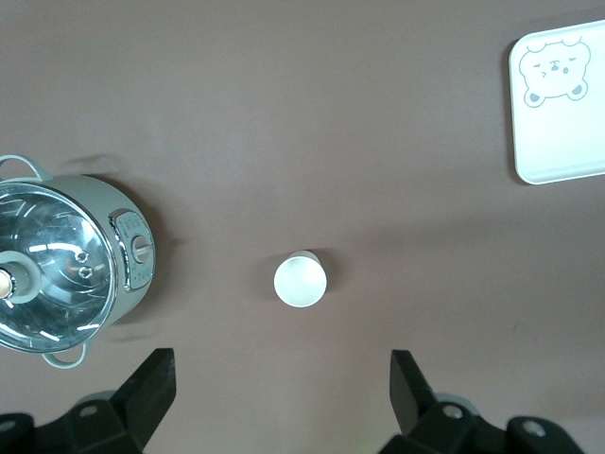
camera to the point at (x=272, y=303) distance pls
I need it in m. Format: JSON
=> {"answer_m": 0.632}
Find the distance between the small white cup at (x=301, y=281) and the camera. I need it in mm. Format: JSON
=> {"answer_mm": 516}
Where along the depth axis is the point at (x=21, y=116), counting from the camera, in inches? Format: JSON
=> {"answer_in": 23.2}
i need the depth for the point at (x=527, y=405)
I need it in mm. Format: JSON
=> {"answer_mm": 648}
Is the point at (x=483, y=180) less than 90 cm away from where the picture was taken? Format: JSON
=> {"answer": true}
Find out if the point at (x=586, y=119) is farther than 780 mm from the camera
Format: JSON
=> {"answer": false}
